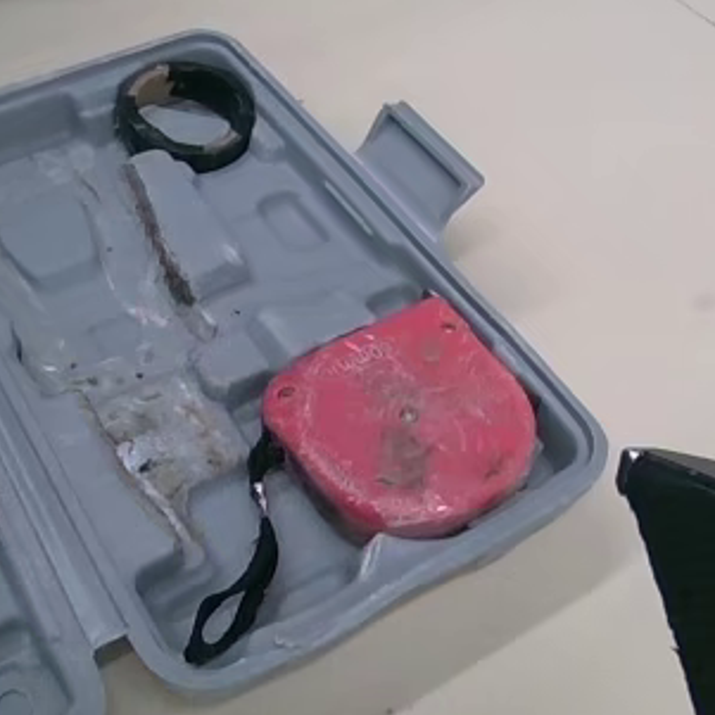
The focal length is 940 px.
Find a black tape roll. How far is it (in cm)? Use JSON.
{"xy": [214, 86], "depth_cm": 30.8}
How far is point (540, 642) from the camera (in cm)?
21.2
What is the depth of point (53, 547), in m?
0.209
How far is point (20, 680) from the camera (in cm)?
19.5
